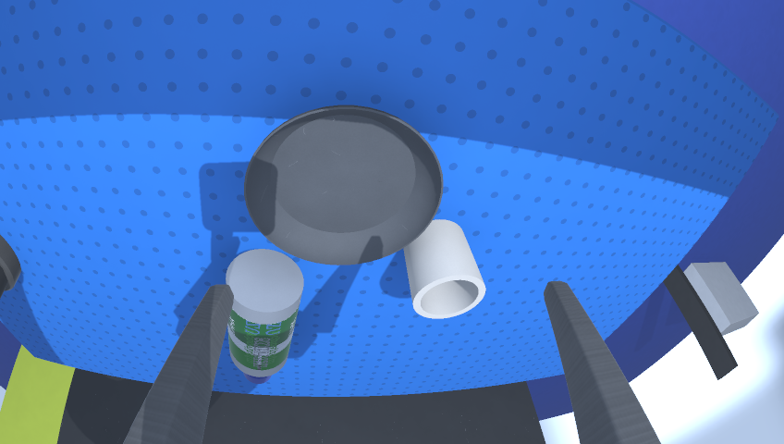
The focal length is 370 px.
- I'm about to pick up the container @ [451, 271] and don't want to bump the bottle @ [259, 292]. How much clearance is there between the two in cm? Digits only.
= 7.1
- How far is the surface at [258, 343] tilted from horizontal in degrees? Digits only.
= 1
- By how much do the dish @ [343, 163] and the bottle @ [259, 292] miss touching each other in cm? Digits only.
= 1.9
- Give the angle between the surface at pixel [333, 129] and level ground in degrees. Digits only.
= 0
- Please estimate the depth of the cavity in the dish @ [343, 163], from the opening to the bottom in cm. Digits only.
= 1.7
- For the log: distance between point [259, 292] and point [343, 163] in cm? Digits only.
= 10.0
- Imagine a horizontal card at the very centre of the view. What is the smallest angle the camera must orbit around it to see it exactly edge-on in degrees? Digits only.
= 46
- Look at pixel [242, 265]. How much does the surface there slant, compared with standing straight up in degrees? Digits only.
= 0
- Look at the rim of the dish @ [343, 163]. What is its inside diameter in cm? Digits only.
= 11.0
